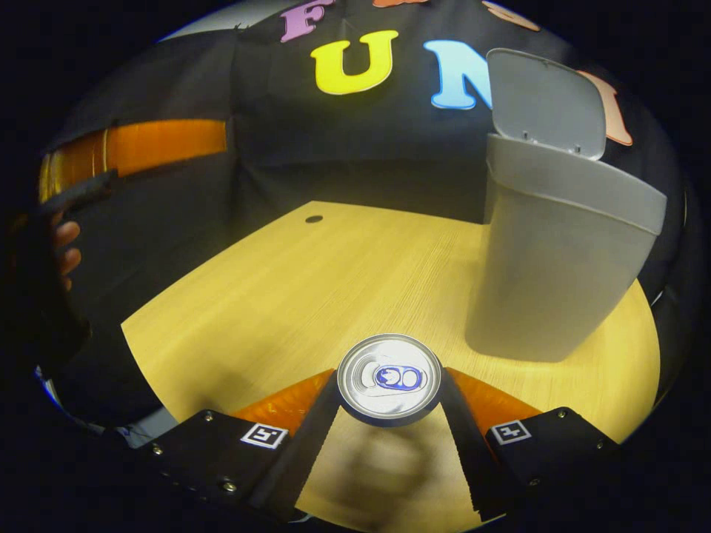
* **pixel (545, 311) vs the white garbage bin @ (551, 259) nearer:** the white garbage bin @ (551, 259)
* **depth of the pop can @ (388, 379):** 121 millimetres
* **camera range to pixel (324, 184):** 747 millimetres
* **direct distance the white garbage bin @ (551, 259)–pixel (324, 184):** 722 millimetres
